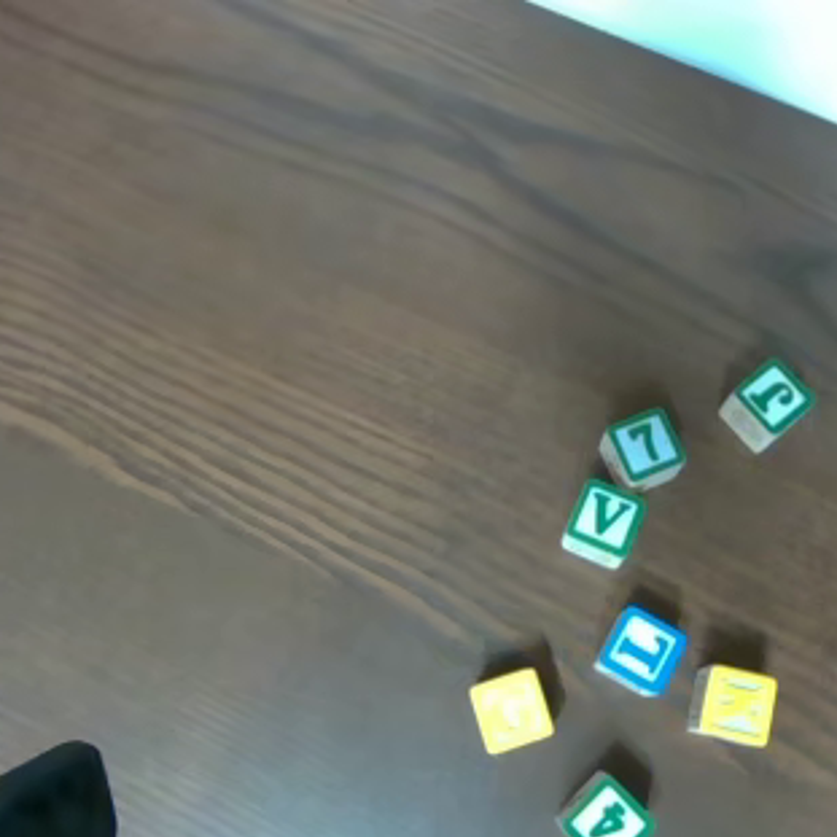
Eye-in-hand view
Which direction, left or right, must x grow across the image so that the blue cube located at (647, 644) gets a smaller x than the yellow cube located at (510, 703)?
Left
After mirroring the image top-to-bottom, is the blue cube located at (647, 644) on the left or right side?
Right
